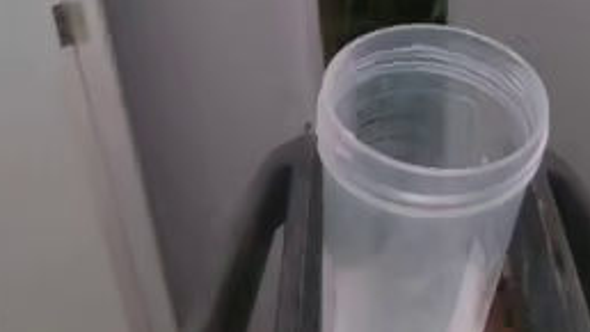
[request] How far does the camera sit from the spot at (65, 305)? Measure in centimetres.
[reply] 106.3 cm
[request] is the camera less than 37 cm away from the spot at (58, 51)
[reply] no
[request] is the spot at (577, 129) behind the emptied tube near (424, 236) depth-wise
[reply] yes
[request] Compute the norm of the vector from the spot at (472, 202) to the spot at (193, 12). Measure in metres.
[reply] 0.931 m
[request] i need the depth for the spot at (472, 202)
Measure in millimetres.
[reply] 109 mm
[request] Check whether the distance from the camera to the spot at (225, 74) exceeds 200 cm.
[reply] no
